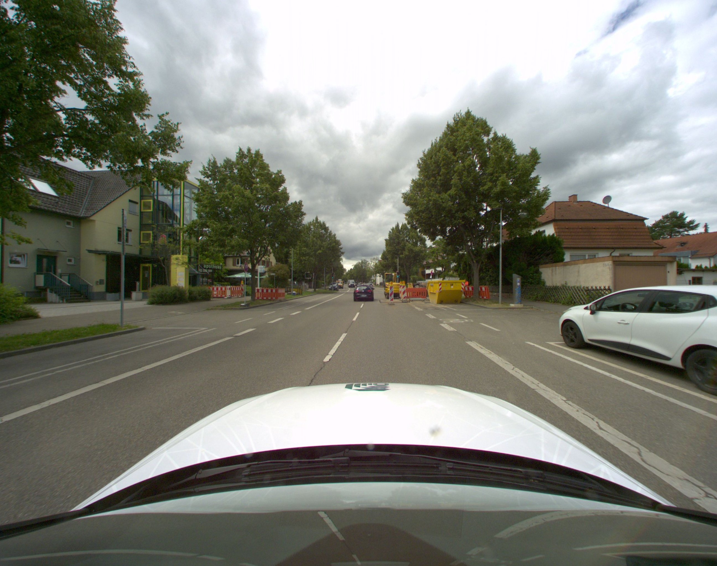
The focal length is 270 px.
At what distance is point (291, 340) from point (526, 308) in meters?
13.1

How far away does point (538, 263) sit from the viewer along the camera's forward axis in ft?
65.1

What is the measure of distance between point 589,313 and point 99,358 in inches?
418

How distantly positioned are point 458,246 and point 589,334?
19.2m

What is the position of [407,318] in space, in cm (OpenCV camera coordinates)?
(188, 157, 1141)

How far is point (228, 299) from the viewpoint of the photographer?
77.4 ft

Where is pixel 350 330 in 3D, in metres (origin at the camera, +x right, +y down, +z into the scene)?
(-0.44, 1.58, 8.71)

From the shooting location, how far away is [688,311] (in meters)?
3.94

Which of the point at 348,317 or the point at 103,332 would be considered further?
the point at 348,317

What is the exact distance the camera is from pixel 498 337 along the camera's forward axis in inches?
292

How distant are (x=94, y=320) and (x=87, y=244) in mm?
13866

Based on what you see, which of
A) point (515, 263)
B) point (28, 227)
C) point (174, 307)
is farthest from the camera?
point (515, 263)

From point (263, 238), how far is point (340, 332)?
12.3 meters

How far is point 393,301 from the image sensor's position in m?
21.9

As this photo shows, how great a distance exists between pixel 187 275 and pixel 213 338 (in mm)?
14435

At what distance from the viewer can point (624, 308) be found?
501 centimetres

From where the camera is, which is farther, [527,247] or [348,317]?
[527,247]

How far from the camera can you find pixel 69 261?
65.1 feet

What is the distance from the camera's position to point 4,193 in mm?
7097

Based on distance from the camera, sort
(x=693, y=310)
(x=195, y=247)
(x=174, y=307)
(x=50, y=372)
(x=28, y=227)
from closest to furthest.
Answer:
(x=693, y=310)
(x=50, y=372)
(x=28, y=227)
(x=174, y=307)
(x=195, y=247)

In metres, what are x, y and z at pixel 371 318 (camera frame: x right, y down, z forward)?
(0.37, 1.60, 11.63)

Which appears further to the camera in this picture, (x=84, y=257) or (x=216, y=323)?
(x=84, y=257)

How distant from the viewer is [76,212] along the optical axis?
19917 millimetres
